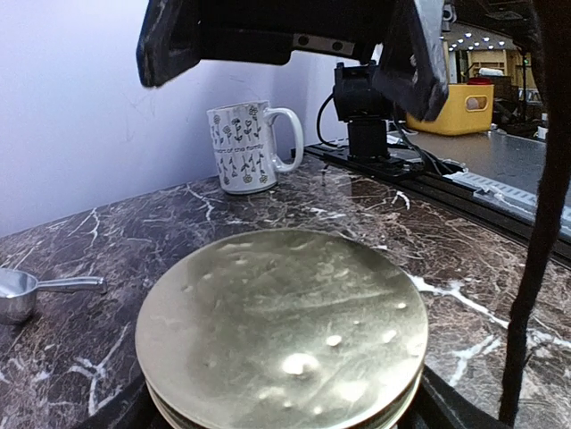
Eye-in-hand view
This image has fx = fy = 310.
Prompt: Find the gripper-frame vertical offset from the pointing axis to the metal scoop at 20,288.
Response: Down by 2.1 inches

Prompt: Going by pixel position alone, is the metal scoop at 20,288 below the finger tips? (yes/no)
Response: No

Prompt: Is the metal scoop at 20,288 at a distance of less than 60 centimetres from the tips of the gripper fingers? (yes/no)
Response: Yes

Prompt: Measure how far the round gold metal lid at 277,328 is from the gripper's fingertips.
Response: 1.3 inches

